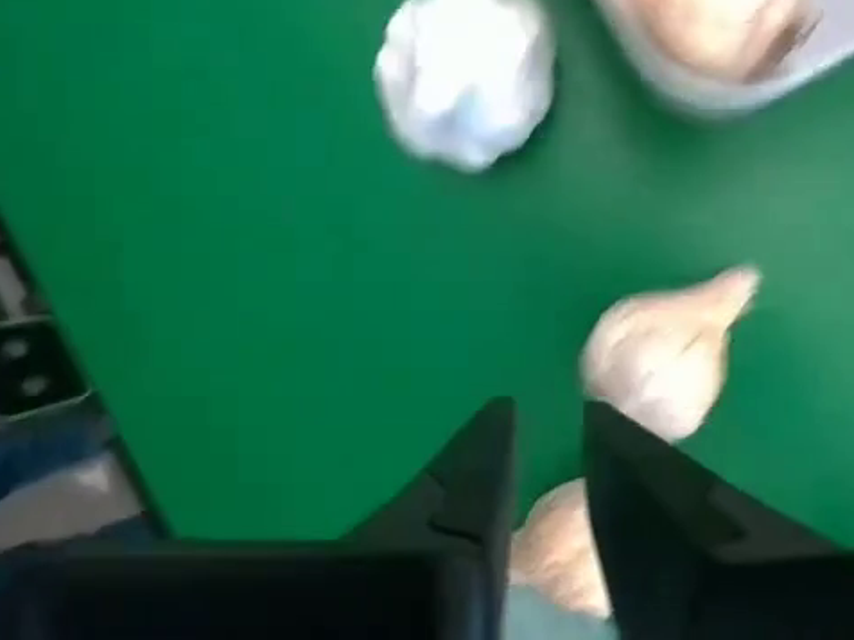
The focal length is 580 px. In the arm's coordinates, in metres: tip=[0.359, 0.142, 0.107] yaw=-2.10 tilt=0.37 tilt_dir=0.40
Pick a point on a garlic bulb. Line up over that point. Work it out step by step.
Garlic bulb: at (653, 361)
Where the gripper would land: (604, 350)
Error right in the image ≈ 0.015 m
Error up in the image ≈ -0.002 m
Image right, in the arm's axes = (cos(yaw), sin(yaw)) = (cos(-2.10), sin(-2.10)) = (-0.505, -0.863)
Image up, in the arm's axes = (-sin(yaw), cos(yaw)) = (0.863, -0.505)
Move = error right · image right + error up · image up = 0.015 · (-0.505, -0.863) + (-0.002) · (0.863, -0.505) = (-0.009, -0.012) m
New position = tip + move = (0.359, 0.142) + (-0.009, -0.012) = (0.350, 0.130) m
Distance to move = √((-0.009)² + (-0.012)²) = 0.015 m
Lined up before the move (within 0.02 m)? 0.015 < 0.02, so yes
